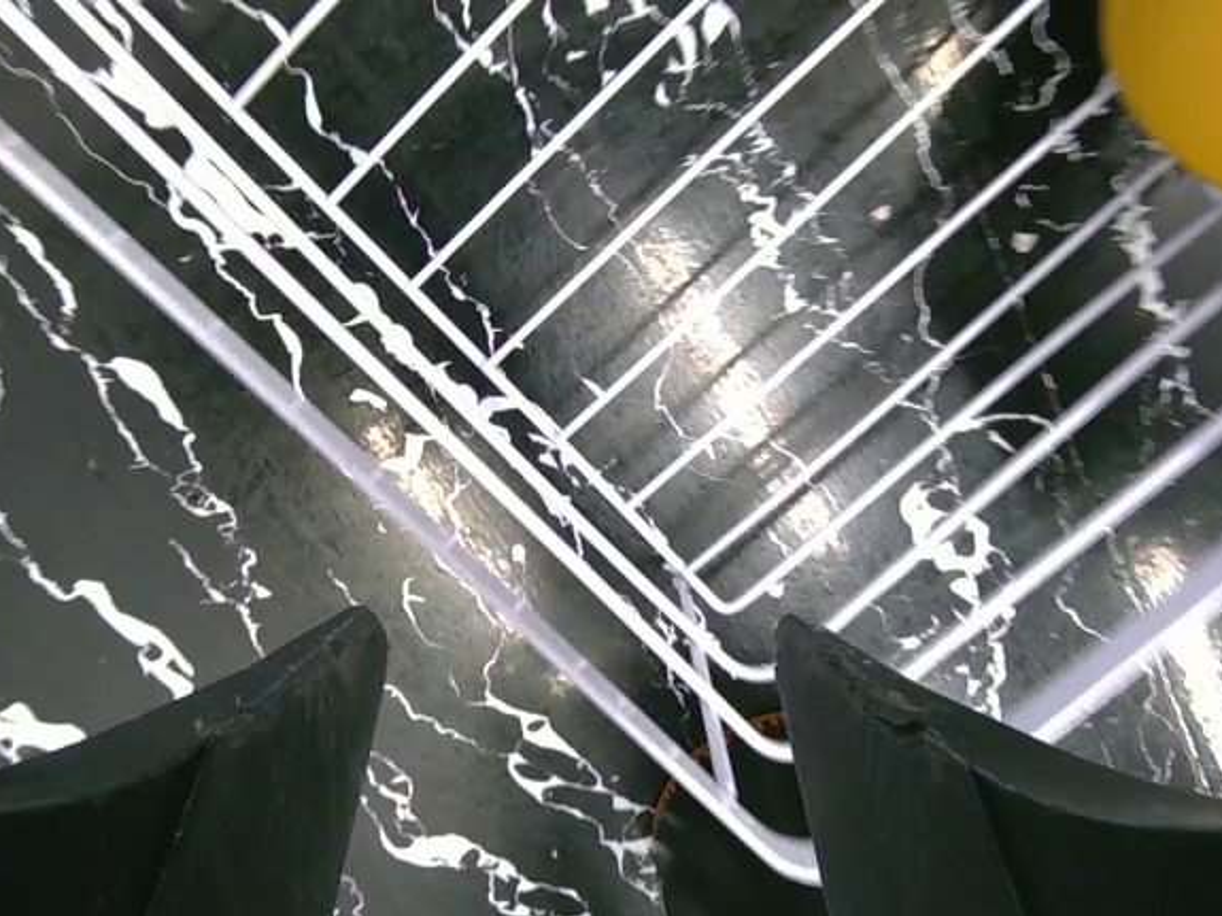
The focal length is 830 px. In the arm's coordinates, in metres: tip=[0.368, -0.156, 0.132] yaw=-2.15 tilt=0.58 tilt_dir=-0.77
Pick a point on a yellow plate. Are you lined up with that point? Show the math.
Yellow plate: at (1189, 58)
Going straight down, the gripper lands at: (539, 465)
Gap right in the image ≈ 0.142 m
Gap up in the image ≈ 0.110 m
Image right, in the arm's axes = (cos(yaw), sin(yaw)) = (cos(-2.15), sin(-2.15)) = (-0.547, -0.837)
Image up, in the arm's axes = (-sin(yaw), cos(yaw)) = (0.837, -0.547)
Move = gap right · image right + gap up · image up = 0.142 · (-0.547, -0.837) + 0.110 · (0.837, -0.547) = (0.014, -0.179) m
New position = tip + move = (0.368, -0.156) + (0.014, -0.179) = (0.382, -0.335) m
Distance to move = √(0.014² + (-0.179)²) = 0.180 m
Lined up (within 0.02 m)? 0.180 ≥ 0.02, so no
